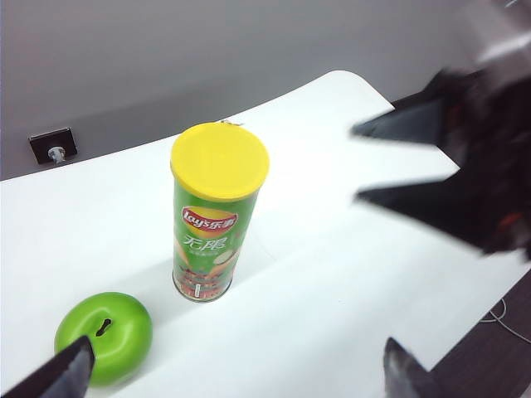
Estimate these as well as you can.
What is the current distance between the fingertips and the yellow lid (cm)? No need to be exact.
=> 19
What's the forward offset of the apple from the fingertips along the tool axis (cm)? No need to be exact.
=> 17
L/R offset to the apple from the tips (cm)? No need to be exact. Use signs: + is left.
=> +13
